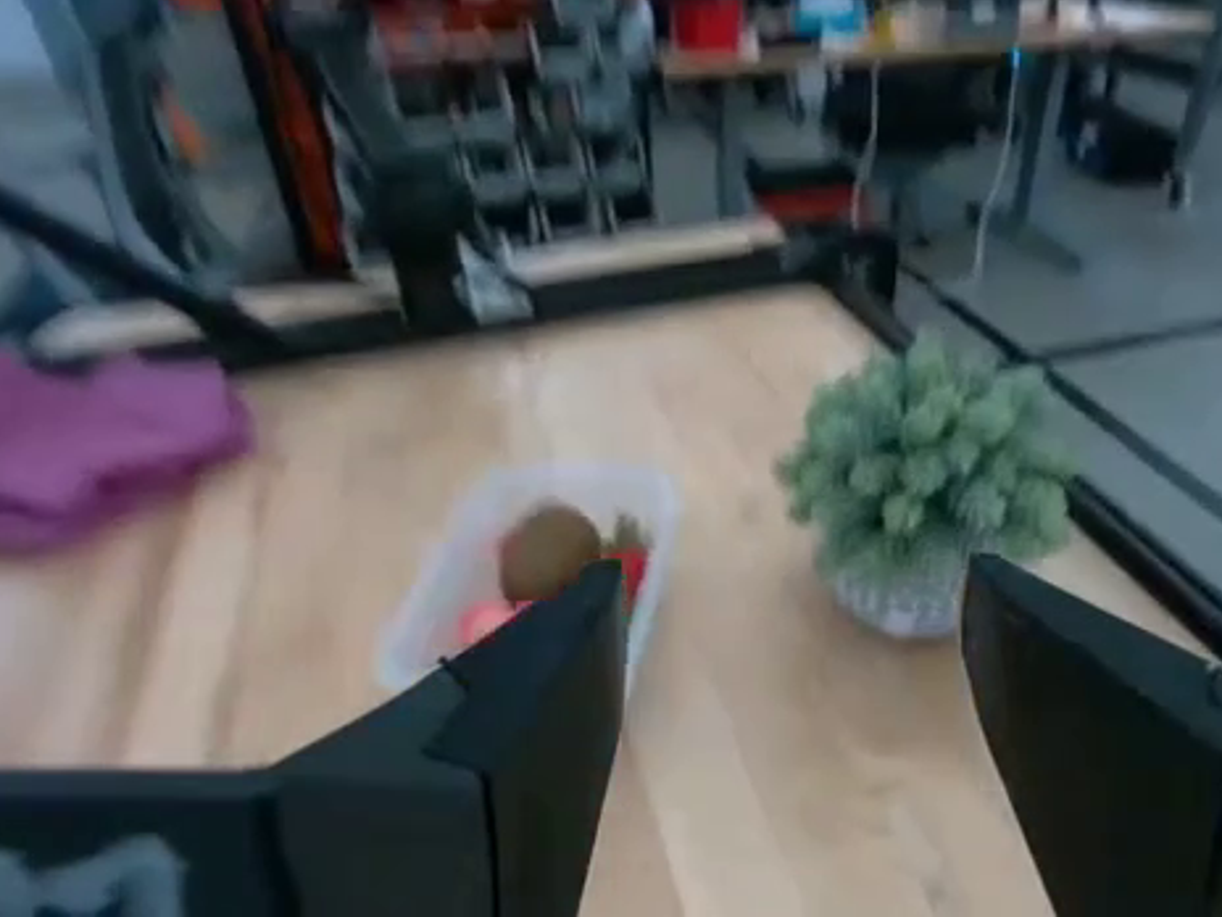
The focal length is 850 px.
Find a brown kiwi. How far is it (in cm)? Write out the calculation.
Pixel: (551, 544)
Edge pixels: (504, 594), (584, 514)
Apparent size = √((584 - 504)² + (594 - 514)²) = 113 px
Real size ≈ 6.1 cm
Depth = focal length × real size / apparent size = 850 × 6.1 / 113 = 45.9 cm
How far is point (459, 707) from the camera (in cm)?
6.7
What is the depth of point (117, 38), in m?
1.832
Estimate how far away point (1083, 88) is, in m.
4.037
